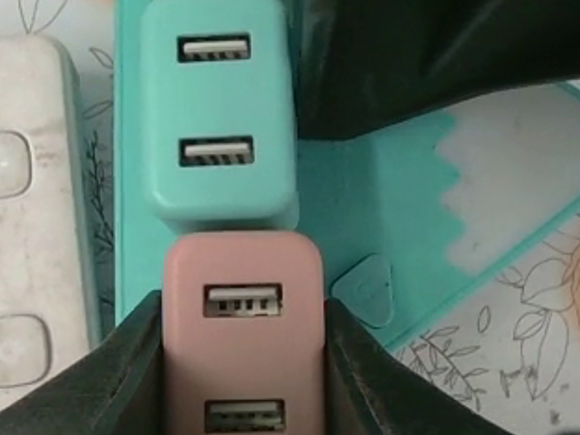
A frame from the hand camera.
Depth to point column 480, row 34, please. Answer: The camera is 12.2 centimeters from point column 480, row 34.
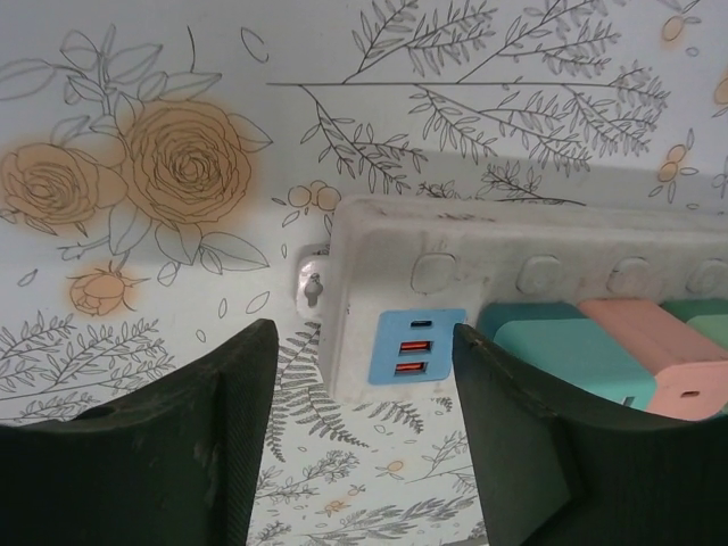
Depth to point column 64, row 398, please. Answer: The camera is 17.6 centimeters from point column 64, row 398.
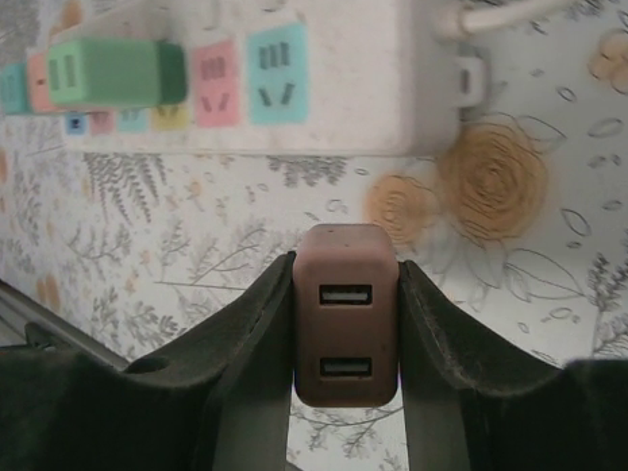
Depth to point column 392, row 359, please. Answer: The camera is 7.9 centimeters from point column 392, row 359.
